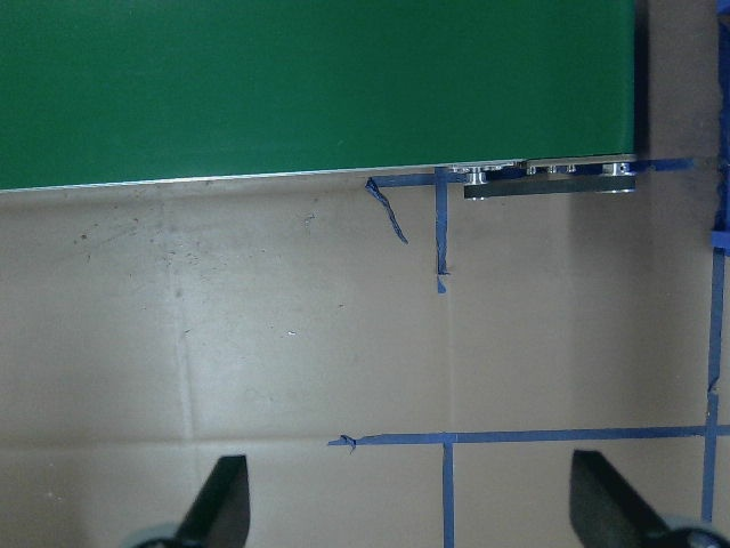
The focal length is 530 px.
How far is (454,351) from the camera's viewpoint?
0.484 meters

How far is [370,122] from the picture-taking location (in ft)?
1.289

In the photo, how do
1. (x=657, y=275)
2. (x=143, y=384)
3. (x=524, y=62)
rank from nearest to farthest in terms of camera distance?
1. (x=524, y=62)
2. (x=657, y=275)
3. (x=143, y=384)

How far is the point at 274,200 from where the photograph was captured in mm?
476

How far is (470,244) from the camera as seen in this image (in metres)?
0.471

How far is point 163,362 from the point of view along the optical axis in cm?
50.2

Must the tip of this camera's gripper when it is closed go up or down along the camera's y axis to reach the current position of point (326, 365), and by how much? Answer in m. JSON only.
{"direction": "down", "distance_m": 0.028}

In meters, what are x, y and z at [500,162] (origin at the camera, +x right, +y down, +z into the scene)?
(0.098, -0.082, 0.391)

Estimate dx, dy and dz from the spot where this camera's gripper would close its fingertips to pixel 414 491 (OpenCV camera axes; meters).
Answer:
(0.033, 0.149, 0.344)

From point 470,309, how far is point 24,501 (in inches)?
19.00

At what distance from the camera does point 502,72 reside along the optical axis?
0.384 m

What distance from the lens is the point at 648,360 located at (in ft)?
1.556

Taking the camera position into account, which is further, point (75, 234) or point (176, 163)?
point (75, 234)

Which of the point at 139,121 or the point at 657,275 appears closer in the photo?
the point at 139,121

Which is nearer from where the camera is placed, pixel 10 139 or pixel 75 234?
pixel 10 139

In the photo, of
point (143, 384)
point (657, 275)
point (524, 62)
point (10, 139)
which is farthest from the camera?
point (143, 384)

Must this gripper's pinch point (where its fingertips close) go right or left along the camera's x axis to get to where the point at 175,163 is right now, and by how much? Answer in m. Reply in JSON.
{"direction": "left", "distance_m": 0.159}

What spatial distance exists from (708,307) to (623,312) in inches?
2.90

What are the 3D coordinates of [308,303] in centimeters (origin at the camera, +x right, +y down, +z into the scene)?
(-5.4, 2.7, 48.7)

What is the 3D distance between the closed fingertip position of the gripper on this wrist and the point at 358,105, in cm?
29.5

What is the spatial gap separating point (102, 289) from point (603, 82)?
1.507 ft

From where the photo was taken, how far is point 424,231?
472 mm

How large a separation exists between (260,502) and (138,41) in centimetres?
41.9

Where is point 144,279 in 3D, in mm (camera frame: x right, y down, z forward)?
(-207, 5, 492)

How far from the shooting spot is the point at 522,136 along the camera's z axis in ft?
1.271

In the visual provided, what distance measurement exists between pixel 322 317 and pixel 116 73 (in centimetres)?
25.7

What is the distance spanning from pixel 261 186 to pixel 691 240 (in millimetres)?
379
